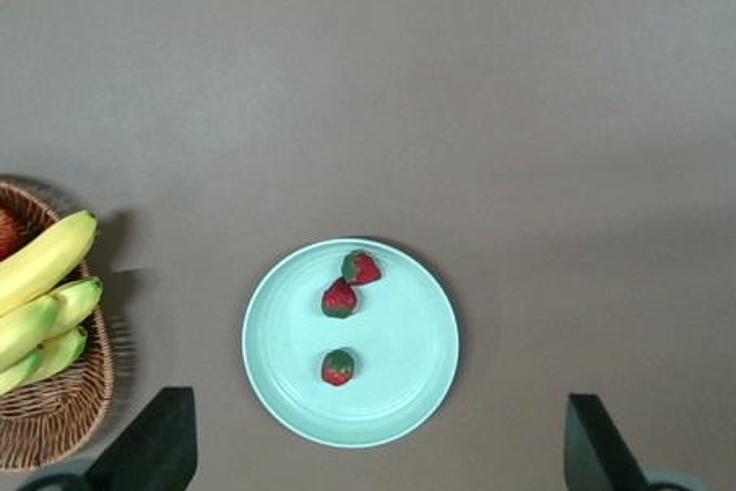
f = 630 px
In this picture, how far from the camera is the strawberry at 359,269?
~56.6 centimeters

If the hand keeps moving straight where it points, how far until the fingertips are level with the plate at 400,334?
~42.0 centimeters

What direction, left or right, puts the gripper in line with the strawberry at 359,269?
left

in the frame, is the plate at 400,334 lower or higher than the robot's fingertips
higher

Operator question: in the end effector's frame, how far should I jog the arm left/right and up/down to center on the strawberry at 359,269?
4.5 centimeters to the left, then 4.3 centimeters down

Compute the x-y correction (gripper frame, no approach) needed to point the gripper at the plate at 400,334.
1.0 centimeters to the left, then 11.0 centimeters down

